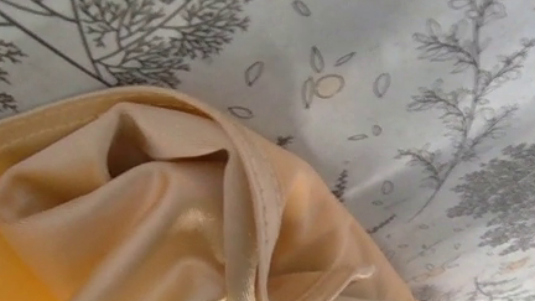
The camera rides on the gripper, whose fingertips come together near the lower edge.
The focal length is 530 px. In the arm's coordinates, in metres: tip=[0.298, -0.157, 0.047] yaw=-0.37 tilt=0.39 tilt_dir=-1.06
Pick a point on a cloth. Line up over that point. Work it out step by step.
Cloth: at (121, 218)
Going straight down, the gripper lands at: (286, 196)
Error right in the image ≈ -0.038 m
Error up in the image ≈ 0.043 m (measured in the arm's xy plane; from this camera angle, the point appears below the landing spot)
Image right, in the arm's axes = (cos(yaw), sin(yaw)) = (cos(-0.37), sin(-0.37)) = (0.932, -0.362)
Image up, in the arm's axes = (-sin(yaw), cos(yaw)) = (0.362, 0.932)
Move = error right × image right + error up × image up = -0.038 × (0.932, -0.362) + 0.043 × (0.362, 0.932) = (-0.020, 0.054) m
Target = tip + move = (0.298, -0.157) + (-0.020, 0.054) = (0.278, -0.103) m
Length of the move = √((-0.020)² + 0.054²) = 0.058 m
Lined up before the move (within 0.02 m)? 0.058 ≥ 0.02, so no
